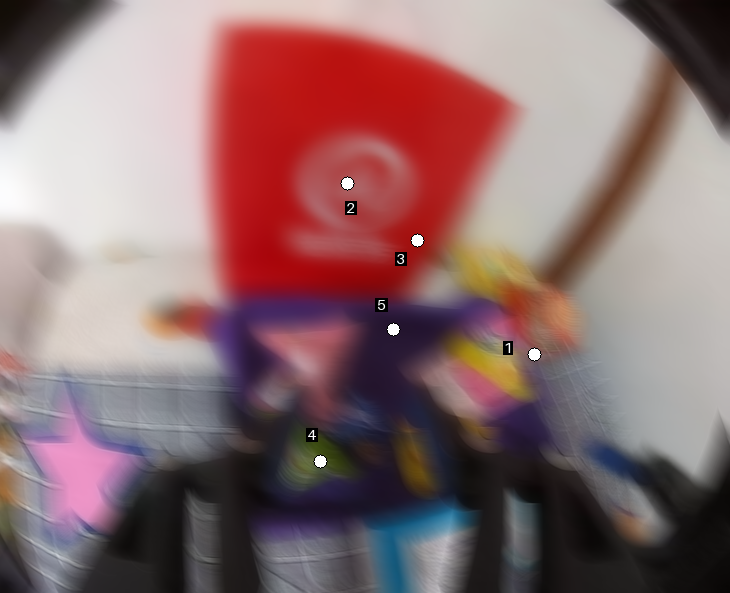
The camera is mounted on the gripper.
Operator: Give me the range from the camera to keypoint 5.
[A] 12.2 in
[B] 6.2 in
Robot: A
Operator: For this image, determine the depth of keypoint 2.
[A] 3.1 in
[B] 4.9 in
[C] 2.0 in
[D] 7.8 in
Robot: D
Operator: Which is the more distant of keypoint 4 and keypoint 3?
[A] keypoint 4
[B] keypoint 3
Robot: B
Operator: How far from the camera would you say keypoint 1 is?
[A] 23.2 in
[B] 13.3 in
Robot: B
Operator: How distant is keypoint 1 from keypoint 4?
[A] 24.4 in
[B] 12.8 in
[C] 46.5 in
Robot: B
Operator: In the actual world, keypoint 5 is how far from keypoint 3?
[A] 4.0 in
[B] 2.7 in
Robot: A
